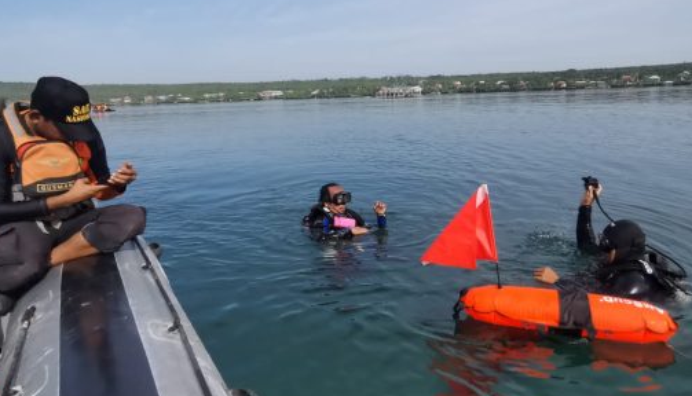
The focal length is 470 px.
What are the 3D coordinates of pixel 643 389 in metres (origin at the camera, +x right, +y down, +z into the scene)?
(2.70, 1.74, 4.27)

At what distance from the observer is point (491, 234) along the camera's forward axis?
5394 millimetres

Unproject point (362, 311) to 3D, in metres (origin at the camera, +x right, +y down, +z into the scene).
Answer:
(0.22, 1.41, 5.96)

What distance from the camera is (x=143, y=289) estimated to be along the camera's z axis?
11.4ft

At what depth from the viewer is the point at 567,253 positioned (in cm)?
772

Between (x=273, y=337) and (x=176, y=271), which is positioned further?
(x=176, y=271)

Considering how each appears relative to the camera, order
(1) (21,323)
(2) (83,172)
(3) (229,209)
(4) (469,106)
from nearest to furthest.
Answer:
(1) (21,323)
(2) (83,172)
(3) (229,209)
(4) (469,106)

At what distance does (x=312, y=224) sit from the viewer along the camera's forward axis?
29.4 feet

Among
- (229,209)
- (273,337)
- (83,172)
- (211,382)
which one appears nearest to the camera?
(211,382)

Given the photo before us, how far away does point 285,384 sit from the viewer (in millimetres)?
4607

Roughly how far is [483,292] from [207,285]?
399cm

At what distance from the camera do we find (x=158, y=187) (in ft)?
49.7

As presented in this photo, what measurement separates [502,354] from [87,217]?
4212 millimetres

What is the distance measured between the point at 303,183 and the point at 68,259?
11.0 meters

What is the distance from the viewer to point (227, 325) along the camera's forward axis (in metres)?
5.80

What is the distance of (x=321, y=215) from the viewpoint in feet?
29.0

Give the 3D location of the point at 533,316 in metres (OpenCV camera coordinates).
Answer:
(1.95, 1.24, 4.91)

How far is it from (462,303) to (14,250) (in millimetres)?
4250

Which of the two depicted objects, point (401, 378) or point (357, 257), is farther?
point (357, 257)

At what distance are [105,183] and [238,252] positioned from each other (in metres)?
4.68

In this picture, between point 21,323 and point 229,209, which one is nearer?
point 21,323

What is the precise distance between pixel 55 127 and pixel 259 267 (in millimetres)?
4196

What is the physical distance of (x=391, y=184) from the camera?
13.9m
